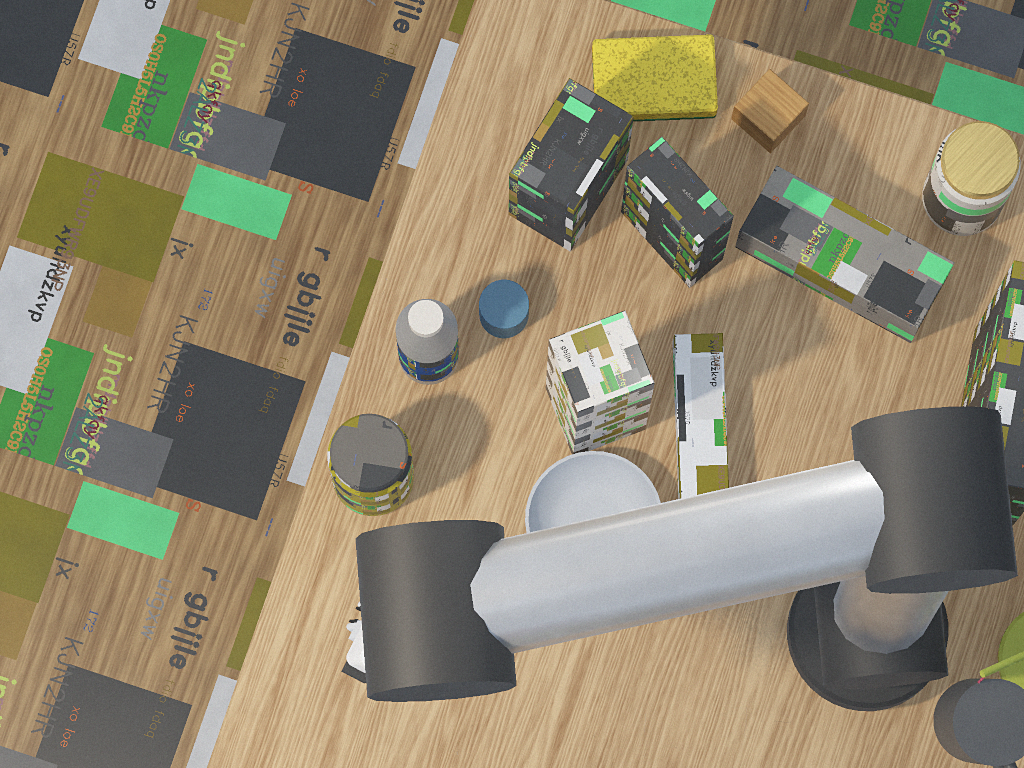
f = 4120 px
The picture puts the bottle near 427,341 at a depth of 354 cm.
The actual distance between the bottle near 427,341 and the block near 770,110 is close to 39 cm.
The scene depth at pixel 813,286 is 368 cm.
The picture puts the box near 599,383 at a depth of 345 cm.
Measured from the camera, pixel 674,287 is 369 cm away.
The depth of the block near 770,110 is 368 cm.
